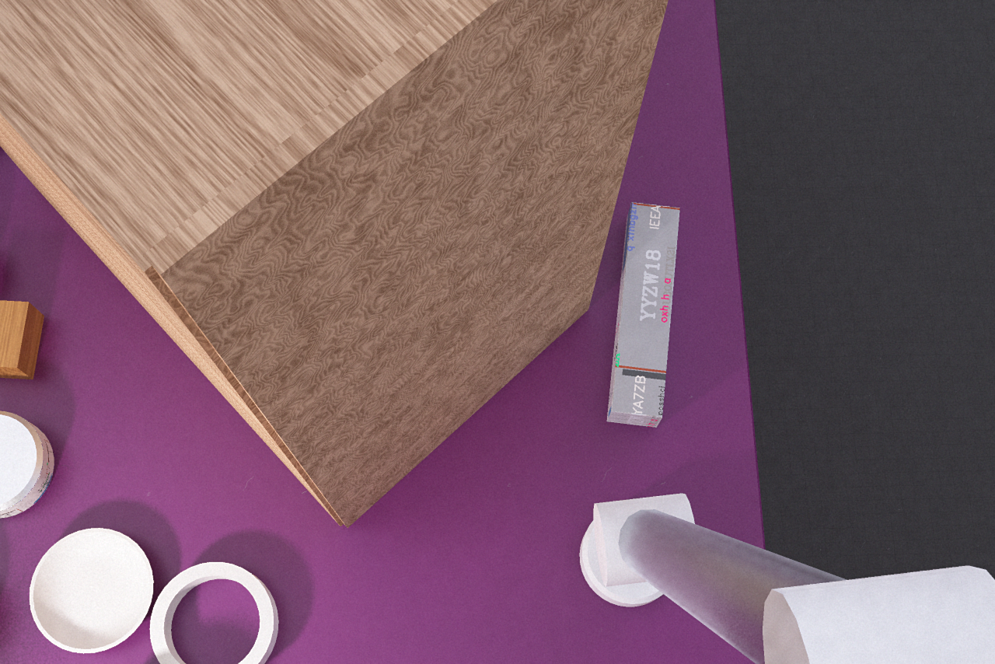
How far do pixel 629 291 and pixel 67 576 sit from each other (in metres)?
0.521

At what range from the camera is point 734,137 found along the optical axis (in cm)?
204.3

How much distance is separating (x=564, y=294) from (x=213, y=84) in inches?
20.81

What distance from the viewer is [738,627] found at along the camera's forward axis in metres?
0.506

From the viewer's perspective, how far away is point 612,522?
880mm

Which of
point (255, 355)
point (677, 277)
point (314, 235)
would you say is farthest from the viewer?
point (677, 277)

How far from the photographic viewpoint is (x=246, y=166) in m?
0.441

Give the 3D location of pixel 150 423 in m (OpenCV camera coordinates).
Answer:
(-0.296, 0.078, 1.039)

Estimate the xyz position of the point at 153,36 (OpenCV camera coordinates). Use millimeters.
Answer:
(-129, -111, 456)

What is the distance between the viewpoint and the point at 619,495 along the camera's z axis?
1.025 m

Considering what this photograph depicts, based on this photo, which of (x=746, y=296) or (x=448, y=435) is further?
(x=746, y=296)

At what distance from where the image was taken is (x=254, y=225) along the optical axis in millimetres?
453

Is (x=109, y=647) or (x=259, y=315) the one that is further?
(x=109, y=647)

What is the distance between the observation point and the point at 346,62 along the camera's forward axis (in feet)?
1.490

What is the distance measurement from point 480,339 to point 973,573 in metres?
0.498

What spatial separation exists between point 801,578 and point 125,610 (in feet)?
2.229

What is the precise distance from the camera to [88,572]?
3.271 feet
